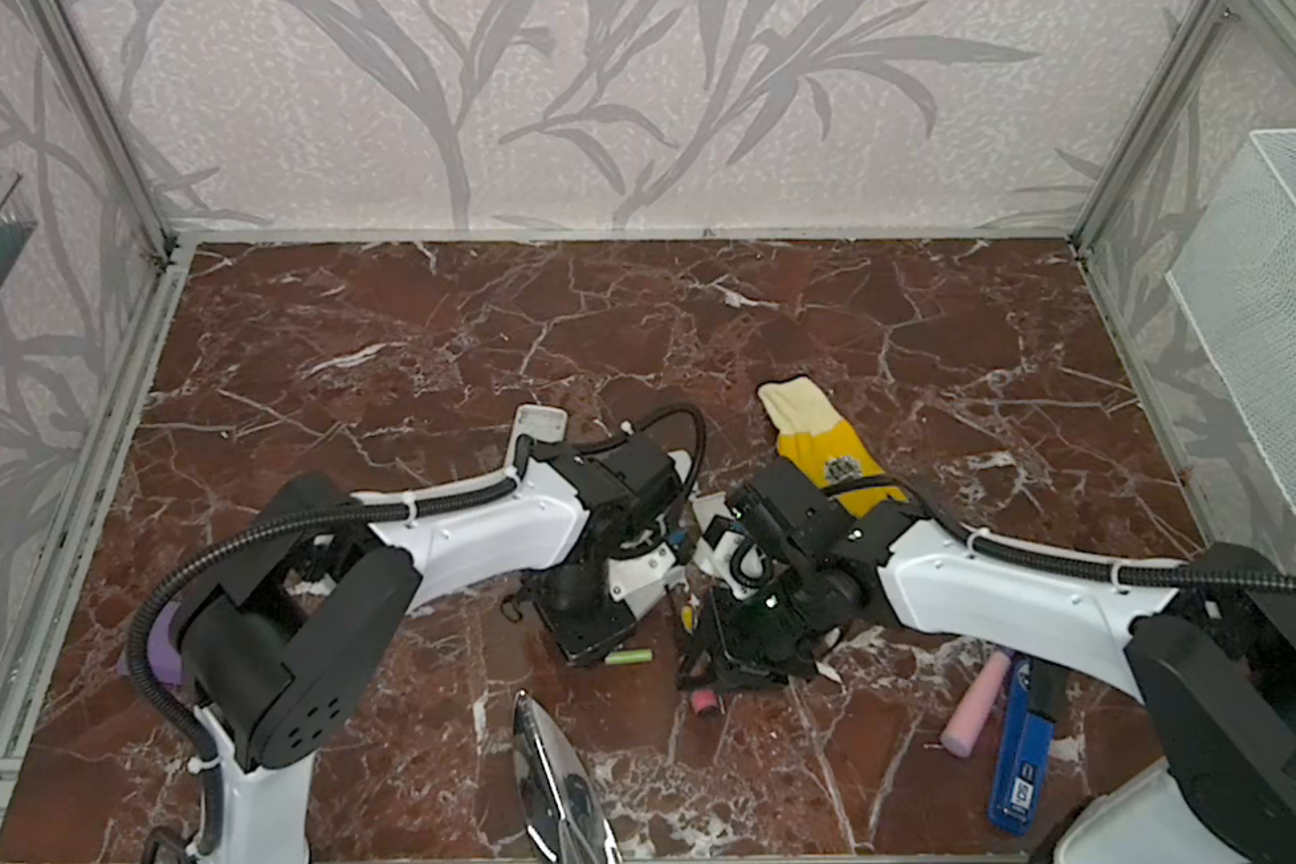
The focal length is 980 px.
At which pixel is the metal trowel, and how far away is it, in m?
(570, 831), 0.808 m
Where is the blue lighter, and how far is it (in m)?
(1023, 748), 0.808 m
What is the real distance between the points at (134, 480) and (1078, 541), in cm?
97.3
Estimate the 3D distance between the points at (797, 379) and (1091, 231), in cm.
48.9
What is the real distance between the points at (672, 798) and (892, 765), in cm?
19.4
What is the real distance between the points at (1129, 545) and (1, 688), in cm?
111.5
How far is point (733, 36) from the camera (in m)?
1.081
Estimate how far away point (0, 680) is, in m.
0.942
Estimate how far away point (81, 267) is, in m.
1.125
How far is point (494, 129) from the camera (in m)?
1.175
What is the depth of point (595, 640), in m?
0.810
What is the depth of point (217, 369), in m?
1.123
